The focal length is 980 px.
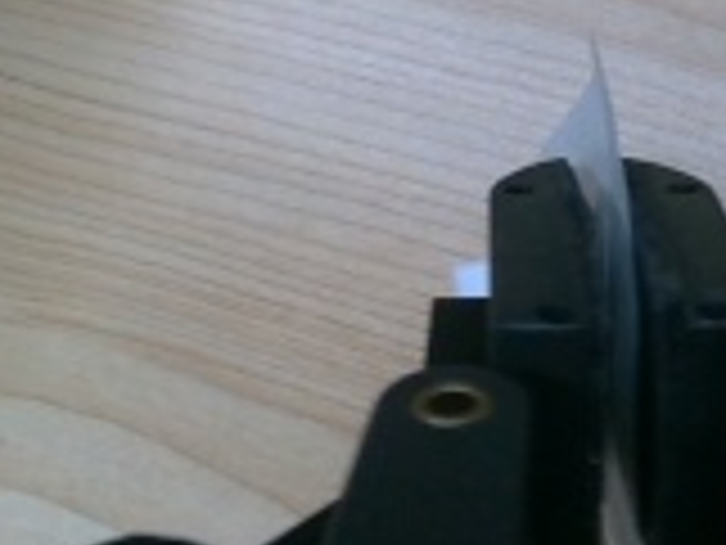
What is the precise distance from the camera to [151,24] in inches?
7.44

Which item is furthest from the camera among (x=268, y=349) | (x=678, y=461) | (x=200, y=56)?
(x=200, y=56)

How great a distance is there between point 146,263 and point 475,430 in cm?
11.5

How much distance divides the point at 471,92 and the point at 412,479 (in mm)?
111

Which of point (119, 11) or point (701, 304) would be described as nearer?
point (701, 304)

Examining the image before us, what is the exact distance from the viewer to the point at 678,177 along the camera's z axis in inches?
4.01

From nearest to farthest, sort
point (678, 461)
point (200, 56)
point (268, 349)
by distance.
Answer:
point (678, 461)
point (268, 349)
point (200, 56)

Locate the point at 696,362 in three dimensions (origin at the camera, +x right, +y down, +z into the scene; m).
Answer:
(0.026, 0.007, 0.075)

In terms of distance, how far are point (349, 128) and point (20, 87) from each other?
0.218 ft

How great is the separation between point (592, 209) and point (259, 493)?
0.080 meters

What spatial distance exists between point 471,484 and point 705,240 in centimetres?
3.7

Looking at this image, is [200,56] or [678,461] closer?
[678,461]

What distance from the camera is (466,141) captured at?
163 millimetres

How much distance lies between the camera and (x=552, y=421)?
0.077m

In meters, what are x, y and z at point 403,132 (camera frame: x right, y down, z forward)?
(0.007, -0.024, 0.167)

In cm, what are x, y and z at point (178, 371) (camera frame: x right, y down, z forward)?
(-2.9, 1.6, 16.7)

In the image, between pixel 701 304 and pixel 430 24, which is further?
pixel 430 24

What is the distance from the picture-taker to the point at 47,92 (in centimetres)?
19.1

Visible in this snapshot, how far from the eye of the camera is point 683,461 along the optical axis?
0.077 m

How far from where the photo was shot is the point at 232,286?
0.168 metres

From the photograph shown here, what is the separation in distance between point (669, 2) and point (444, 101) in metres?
0.042

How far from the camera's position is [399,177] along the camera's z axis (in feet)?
0.541

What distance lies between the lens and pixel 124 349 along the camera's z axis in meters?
0.171
